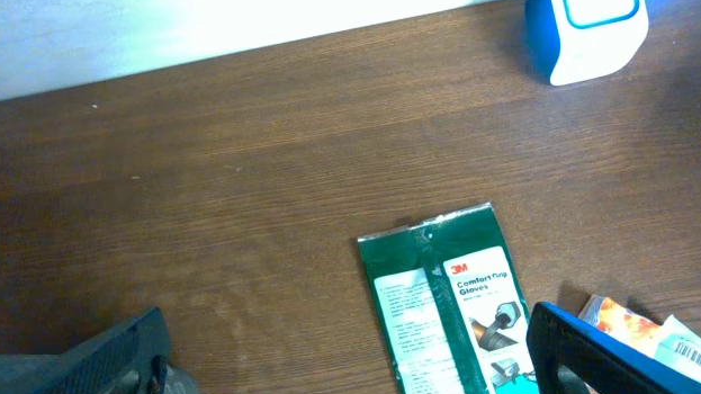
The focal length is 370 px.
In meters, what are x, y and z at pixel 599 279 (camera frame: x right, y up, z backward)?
(0.241, -0.080, -0.351)

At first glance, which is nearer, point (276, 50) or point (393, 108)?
point (393, 108)

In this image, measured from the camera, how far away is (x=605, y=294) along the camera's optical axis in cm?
34.7

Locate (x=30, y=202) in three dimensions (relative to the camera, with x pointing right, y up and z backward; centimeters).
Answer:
(-38.9, -0.6, -43.8)

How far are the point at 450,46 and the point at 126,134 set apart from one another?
0.42 metres

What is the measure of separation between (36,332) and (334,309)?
322mm

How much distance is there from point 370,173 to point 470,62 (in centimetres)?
18.9

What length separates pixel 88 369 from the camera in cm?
6.7

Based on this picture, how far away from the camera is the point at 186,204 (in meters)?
0.42

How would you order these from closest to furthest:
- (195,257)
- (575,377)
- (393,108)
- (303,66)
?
(575,377), (195,257), (393,108), (303,66)

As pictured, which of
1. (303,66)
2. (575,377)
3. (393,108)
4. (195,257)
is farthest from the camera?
(303,66)

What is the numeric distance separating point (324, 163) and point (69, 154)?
328 mm

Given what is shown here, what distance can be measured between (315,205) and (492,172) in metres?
0.20

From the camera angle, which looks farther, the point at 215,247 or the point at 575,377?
the point at 215,247

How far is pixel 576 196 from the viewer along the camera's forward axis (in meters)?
0.38

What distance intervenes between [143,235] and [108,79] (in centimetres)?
23.6

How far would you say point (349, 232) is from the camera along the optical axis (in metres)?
0.39

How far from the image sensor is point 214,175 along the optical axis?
1.399ft

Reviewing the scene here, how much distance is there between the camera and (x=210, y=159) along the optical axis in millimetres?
434

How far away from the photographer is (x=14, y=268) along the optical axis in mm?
412

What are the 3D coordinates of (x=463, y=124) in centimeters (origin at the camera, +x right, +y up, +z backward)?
(12.9, 8.3, -41.8)

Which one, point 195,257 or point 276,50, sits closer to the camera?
point 195,257

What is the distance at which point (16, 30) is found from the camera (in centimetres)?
40.8
